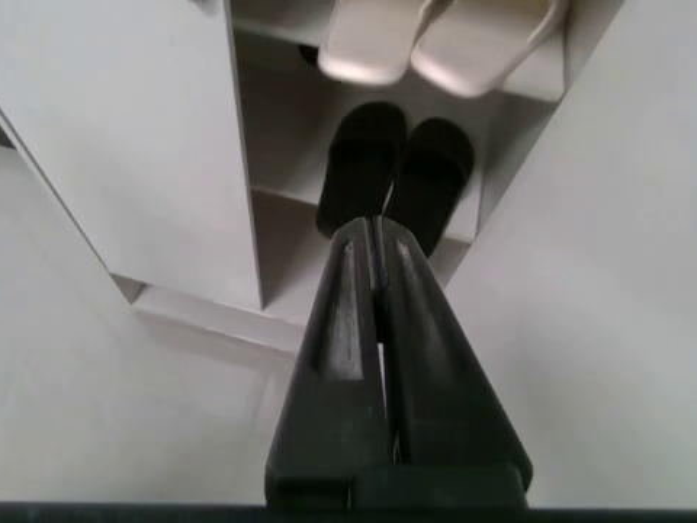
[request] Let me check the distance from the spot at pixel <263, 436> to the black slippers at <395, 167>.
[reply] 48.5 centimeters.
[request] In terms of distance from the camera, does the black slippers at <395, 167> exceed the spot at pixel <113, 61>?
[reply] Yes.
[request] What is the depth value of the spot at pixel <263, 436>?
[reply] 77.6 centimeters.
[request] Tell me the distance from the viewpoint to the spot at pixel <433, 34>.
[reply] 41.6 centimeters.
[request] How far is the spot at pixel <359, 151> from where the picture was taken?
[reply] 61.6 centimeters.
